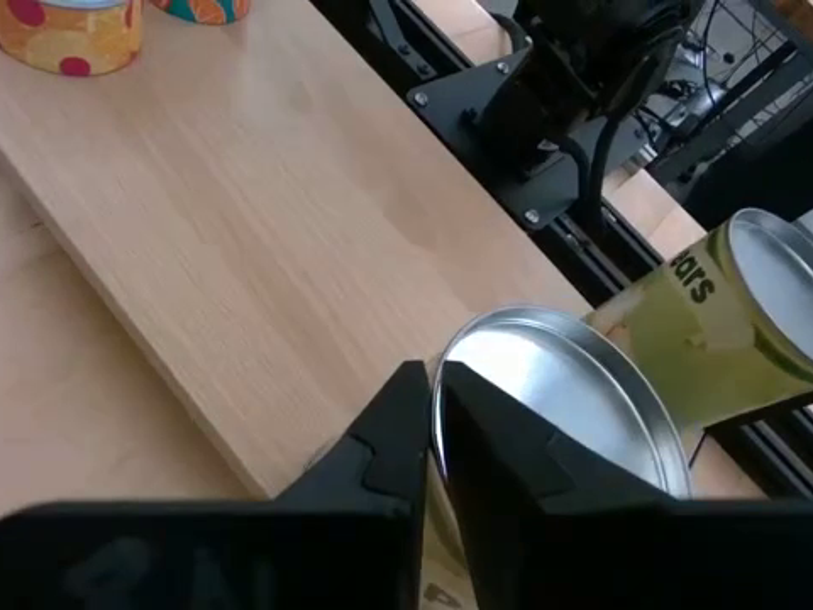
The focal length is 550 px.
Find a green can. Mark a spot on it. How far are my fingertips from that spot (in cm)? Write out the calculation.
Where the fingertips would meet: pixel (437, 398), depth ≈ 10.9 cm
Green can: pixel (739, 327), depth ≈ 18.2 cm
Ahead = object depth - fingertip depth = 18.2 - 10.9 = 7.3 cm
Right of the fingertips ≈ 10.9 cm
Down from the fingertips ≈ -1.1 cm
Total distance = √(ahead² + right² + down²) = √(7.3² + 10.9² + (-1.1)²) = 13.2 cm
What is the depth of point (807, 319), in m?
0.18
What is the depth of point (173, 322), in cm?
19.5
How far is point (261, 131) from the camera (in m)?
0.26
